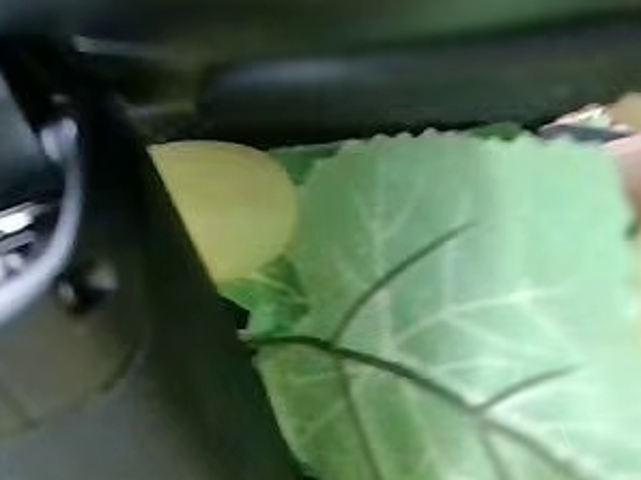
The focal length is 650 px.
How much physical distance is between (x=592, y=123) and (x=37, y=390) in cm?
8.1

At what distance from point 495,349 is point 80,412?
53 mm

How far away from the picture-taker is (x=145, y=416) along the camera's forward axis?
0.196 feet

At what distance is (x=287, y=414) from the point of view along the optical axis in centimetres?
9.4

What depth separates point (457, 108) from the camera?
0.072m

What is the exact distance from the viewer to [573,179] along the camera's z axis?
82 millimetres

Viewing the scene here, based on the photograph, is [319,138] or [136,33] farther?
[319,138]

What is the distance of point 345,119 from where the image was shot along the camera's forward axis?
7.4cm

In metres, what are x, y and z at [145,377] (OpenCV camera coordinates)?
(-0.017, 0.013, 0.059)

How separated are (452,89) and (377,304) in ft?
0.107

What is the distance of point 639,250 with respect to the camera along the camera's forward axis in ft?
0.266

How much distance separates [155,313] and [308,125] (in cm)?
2.8

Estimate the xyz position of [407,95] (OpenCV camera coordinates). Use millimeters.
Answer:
(8, -14, 68)

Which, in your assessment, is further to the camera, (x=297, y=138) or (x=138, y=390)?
(x=297, y=138)

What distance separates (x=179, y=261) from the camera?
6.3cm

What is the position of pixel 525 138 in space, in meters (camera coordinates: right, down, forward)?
(0.024, -0.011, 0.083)

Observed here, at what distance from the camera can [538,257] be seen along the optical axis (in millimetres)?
83

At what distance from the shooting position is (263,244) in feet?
0.279

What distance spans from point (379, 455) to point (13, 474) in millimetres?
51

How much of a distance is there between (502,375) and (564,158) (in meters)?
0.027

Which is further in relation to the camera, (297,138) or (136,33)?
(297,138)
